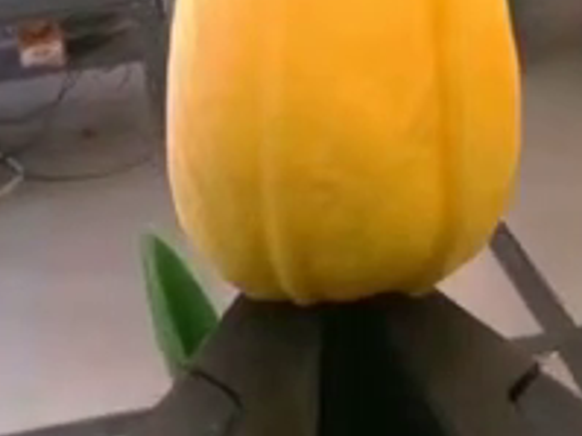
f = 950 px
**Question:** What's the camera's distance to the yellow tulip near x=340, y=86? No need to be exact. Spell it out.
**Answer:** Eighty-six millimetres

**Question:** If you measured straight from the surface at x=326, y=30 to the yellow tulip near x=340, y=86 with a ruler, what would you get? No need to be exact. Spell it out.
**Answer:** Five millimetres

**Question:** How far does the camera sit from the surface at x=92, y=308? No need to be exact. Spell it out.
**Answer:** Two thousand three hundred fifty-seven millimetres

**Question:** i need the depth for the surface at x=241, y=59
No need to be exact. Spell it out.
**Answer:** Eighty-six millimetres

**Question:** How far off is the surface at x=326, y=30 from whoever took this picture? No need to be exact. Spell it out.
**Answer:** Eighty-six millimetres

